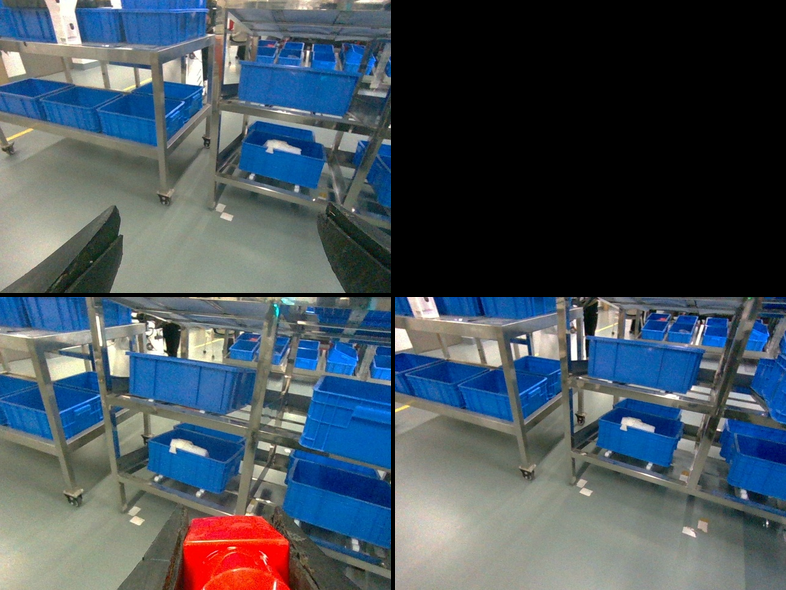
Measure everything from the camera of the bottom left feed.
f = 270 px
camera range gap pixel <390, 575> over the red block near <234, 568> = 854 millimeters
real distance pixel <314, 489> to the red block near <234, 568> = 1088 millimeters
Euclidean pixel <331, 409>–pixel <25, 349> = 1152 millimeters
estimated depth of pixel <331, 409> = 690 millimeters
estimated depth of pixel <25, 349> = 1111 millimeters
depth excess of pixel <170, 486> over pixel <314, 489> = 343 millimeters
